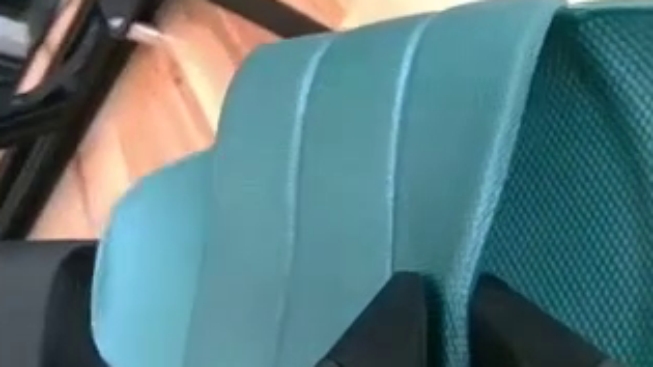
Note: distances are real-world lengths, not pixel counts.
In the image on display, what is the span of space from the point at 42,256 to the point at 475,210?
1.116 feet

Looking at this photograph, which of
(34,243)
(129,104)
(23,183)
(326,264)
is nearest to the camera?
(326,264)

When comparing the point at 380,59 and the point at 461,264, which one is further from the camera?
the point at 380,59

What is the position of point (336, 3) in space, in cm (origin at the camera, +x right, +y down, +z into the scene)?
(0.6, -8.6, 31.9)

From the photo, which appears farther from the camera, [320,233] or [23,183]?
[23,183]

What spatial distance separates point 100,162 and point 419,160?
40.3 centimetres

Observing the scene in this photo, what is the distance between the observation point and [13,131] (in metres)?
0.488

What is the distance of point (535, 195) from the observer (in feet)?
0.379

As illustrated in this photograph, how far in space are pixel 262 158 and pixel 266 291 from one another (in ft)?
0.092

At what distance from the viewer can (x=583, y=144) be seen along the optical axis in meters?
0.111

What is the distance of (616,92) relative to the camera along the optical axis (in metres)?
0.107

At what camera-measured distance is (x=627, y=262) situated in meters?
0.104

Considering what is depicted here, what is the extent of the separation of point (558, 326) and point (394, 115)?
53mm

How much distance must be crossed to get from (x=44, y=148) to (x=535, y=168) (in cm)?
46.7

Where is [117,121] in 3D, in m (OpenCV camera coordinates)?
(-0.142, -0.043, 0.473)

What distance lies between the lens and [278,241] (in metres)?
0.136

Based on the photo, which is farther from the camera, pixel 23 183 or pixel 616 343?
pixel 23 183

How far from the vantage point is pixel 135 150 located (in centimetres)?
44.6

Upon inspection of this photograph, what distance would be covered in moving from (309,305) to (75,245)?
0.956 ft

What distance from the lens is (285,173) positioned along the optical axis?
0.139 meters

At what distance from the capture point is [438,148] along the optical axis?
4.37 inches

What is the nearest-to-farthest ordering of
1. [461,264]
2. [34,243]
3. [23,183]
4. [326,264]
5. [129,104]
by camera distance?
1. [461,264]
2. [326,264]
3. [34,243]
4. [129,104]
5. [23,183]

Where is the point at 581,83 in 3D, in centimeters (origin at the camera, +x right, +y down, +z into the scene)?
(4.4, -1.7, 11.1)
